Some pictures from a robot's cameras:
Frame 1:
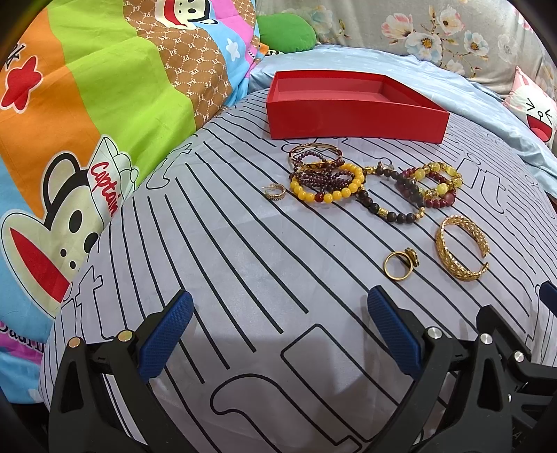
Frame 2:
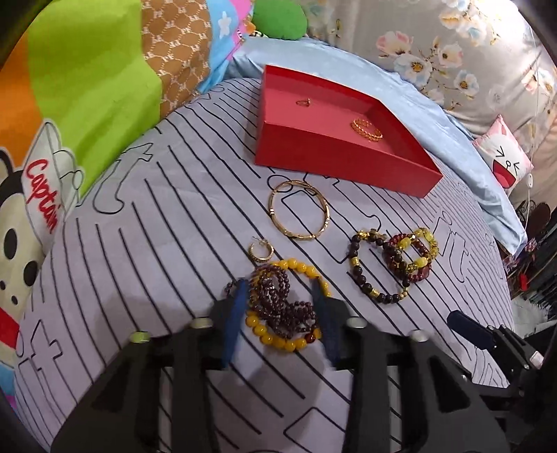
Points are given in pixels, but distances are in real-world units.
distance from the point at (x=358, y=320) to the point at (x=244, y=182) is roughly 15 centimetres
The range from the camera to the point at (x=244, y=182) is 19 centimetres.
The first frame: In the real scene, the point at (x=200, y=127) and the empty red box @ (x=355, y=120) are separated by 25 centimetres, point to point.
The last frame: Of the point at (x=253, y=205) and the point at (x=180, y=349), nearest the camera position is the point at (x=180, y=349).
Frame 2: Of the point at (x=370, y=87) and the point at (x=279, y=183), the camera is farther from the point at (x=370, y=87).
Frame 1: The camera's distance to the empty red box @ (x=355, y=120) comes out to 22 centimetres.
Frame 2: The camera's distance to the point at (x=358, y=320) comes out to 8 centimetres.
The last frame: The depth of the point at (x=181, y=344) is 6 centimetres.
